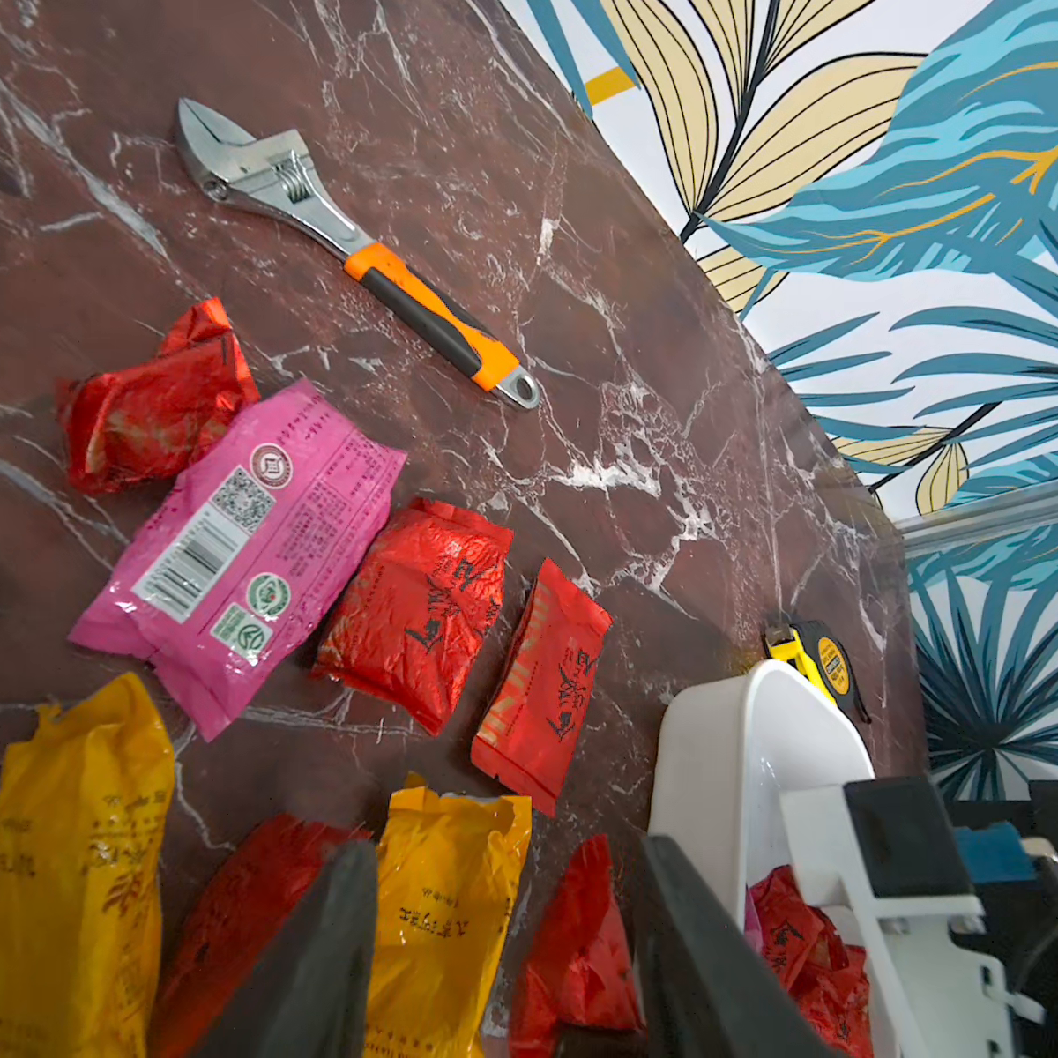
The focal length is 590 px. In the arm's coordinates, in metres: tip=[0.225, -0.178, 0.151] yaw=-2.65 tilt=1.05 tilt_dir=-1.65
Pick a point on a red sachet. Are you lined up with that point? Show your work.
Red sachet: at (426, 592)
Spot straight below the gripper: (204, 809)
Offset right in the image ≈ 0.058 m
Offset up in the image ≈ 0.070 m
Image right, in the arm's axes = (cos(yaw), sin(yaw)) = (cos(-2.65), sin(-2.65)) = (-0.882, -0.472)
Image up, in the arm's axes = (-sin(yaw), cos(yaw)) = (0.472, -0.882)
Move = offset right · image right + offset up · image up = 0.058 · (-0.882, -0.472) + 0.070 · (0.472, -0.882) = (-0.018, -0.089) m
Goal = tip + move = (0.225, -0.178) + (-0.018, -0.089) = (0.207, -0.267) m
Distance to move = √((-0.018)² + (-0.089)²) = 0.091 m
Lined up (within 0.02 m)? 0.091 ≥ 0.02, so no
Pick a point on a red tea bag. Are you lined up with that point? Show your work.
Red tea bag: at (532, 725)
Spot straight below the gripper: (204, 809)
Offset right in the image ≈ 0.133 m
Offset up in the image ≈ 0.028 m
Image right, in the arm's axes = (cos(yaw), sin(yaw)) = (cos(-2.65), sin(-2.65)) = (-0.882, -0.472)
Image up, in the arm's axes = (-sin(yaw), cos(yaw)) = (0.472, -0.882)
Move = offset right · image right + offset up · image up = 0.133 · (-0.882, -0.472) + 0.028 · (0.472, -0.882) = (-0.104, -0.087) m
Goal = tip + move = (0.225, -0.178) + (-0.104, -0.087) = (0.121, -0.265) m
Distance to move = √((-0.104)² + (-0.087)²) = 0.136 m
Lined up (within 0.02 m)? 0.136 ≥ 0.02, so no
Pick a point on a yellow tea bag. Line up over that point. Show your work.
Yellow tea bag: at (61, 982)
Spot straight below the gripper: (204, 809)
Offset right in the image ≈ -0.042 m
Offset up in the image ≈ -0.025 m
Image right, in the arm's axes = (cos(yaw), sin(yaw)) = (cos(-2.65), sin(-2.65)) = (-0.882, -0.472)
Image up, in the arm's axes = (-sin(yaw), cos(yaw)) = (0.472, -0.882)
Move = offset right · image right + offset up · image up = -0.042 · (-0.882, -0.472) + (-0.025) · (0.472, -0.882) = (0.025, 0.042) m
Goal = tip + move = (0.225, -0.178) + (0.025, 0.042) = (0.250, -0.136) m
Distance to move = √(0.025² + 0.042²) = 0.049 m
Lined up before the move (within 0.02 m)? 0.049 ≥ 0.02, so no
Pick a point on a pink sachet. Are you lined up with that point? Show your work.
Pink sachet: at (232, 575)
Spot straight below the gripper: (204, 809)
Offset right in the image ≈ -0.012 m, after correcting for the viewing angle (in raw pixels, the point is right of the landing spot)
Offset up in the image ≈ 0.065 m
Image right, in the arm's axes = (cos(yaw), sin(yaw)) = (cos(-2.65), sin(-2.65)) = (-0.882, -0.472)
Image up, in the arm's axes = (-sin(yaw), cos(yaw)) = (0.472, -0.882)
Move = offset right · image right + offset up · image up = -0.012 · (-0.882, -0.472) + 0.065 · (0.472, -0.882) = (0.041, -0.052) m
Goal = tip + move = (0.225, -0.178) + (0.041, -0.052) = (0.266, -0.230) m
Distance to move = √(0.041² + (-0.052)²) = 0.066 m
Lined up (within 0.02 m)? 0.066 ≥ 0.02, so no
